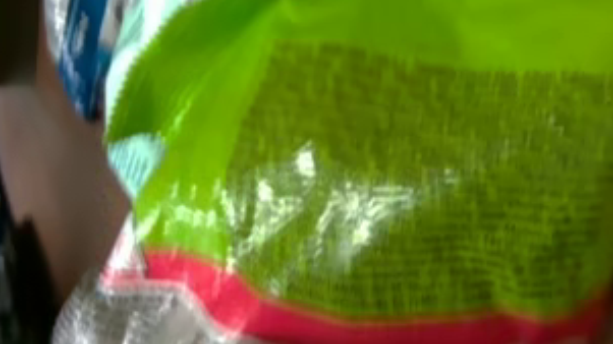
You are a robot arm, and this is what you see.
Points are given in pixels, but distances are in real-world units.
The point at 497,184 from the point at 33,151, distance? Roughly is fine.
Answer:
52 cm
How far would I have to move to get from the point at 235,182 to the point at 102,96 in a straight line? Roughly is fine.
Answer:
23 cm
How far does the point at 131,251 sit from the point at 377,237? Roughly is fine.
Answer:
5 cm
